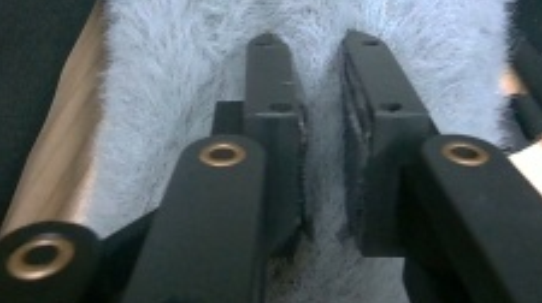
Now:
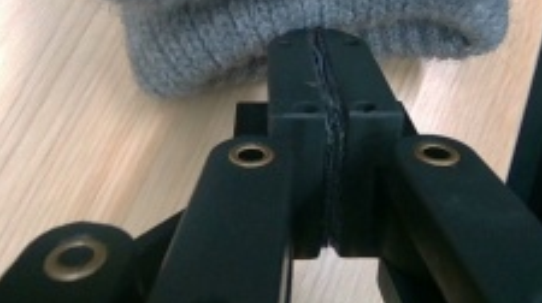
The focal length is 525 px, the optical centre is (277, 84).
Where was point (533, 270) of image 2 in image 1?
on the gripper
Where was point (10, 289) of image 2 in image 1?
on the gripper
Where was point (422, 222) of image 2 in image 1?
on the gripper
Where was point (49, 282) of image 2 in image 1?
on the gripper
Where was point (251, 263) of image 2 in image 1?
on the gripper
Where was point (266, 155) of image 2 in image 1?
on the gripper
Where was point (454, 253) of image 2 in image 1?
on the gripper
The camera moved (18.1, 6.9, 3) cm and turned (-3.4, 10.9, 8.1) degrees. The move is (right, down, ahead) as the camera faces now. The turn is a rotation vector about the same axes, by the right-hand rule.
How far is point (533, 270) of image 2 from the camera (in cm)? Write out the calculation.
Match in image 1: it moves with the camera, so can't triangulate
Estimated depth ≈ 5.4 cm
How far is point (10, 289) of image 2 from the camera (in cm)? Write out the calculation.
Match in image 1: it moves with the camera, so can't triangulate
Estimated depth ≈ 5.5 cm
